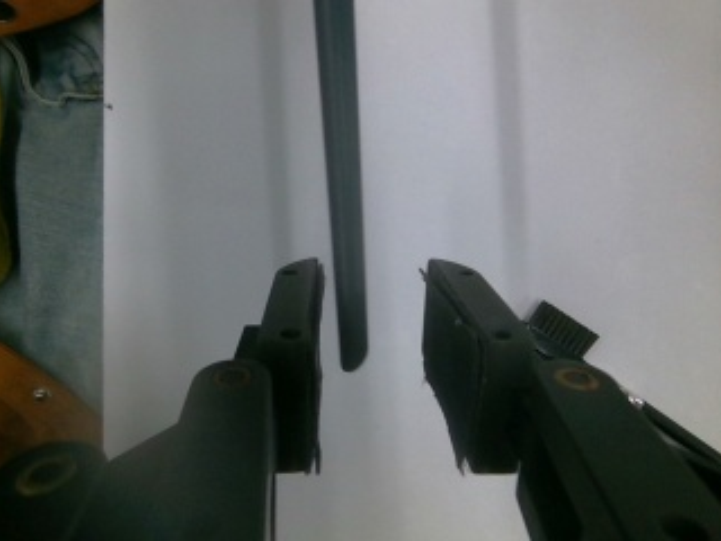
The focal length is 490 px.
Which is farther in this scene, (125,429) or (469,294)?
(125,429)

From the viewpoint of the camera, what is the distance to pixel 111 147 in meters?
0.176

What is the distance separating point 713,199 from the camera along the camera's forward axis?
0.580ft

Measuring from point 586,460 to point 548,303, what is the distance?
5.07 inches

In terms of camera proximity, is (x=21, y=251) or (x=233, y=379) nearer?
(x=233, y=379)

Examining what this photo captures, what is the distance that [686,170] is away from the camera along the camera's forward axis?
0.579ft

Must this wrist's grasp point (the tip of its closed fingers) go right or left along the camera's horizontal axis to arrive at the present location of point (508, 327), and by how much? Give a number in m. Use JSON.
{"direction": "right", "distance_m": 0.021}

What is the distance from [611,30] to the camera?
175 mm

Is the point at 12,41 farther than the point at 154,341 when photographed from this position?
Yes

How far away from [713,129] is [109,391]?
237mm

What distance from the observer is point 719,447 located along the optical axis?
0.180 m

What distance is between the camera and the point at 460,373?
8.4 centimetres

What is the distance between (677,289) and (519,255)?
0.056 m

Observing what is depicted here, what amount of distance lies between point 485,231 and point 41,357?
22.3cm

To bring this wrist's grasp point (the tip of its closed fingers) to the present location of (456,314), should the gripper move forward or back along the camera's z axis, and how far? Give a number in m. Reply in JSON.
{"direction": "back", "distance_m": 0.027}

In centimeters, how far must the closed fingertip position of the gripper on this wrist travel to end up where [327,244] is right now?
6.8

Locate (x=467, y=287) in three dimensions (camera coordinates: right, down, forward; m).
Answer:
(0.020, 0.003, 0.092)

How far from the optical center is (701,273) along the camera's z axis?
178 millimetres

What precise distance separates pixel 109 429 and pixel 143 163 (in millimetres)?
102

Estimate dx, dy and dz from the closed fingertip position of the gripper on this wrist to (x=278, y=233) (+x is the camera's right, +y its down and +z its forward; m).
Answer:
(-0.032, -0.020, 0.065)

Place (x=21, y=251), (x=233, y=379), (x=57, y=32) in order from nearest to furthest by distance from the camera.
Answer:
(x=233, y=379), (x=21, y=251), (x=57, y=32)

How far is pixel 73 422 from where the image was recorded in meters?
0.247

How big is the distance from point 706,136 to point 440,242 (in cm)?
9.8

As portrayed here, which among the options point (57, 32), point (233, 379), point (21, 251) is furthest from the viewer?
point (57, 32)

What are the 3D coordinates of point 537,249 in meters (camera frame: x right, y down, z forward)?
(0.063, -0.008, 0.178)

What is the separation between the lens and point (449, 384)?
0.297ft

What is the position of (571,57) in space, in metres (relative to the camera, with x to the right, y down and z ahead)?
(0.074, -0.075, 0.175)
